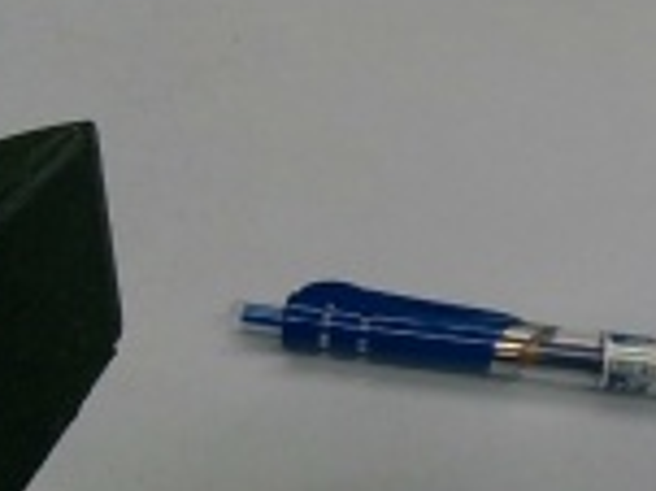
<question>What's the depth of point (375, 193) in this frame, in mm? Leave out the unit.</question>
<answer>234</answer>
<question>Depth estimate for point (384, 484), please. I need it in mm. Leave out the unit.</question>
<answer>189</answer>
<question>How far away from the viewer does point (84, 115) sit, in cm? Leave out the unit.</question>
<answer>25.2</answer>
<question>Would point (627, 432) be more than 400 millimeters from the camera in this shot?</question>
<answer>nope</answer>
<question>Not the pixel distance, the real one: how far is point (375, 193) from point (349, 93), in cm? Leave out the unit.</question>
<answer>3.6</answer>
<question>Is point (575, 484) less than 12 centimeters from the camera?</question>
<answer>nope</answer>
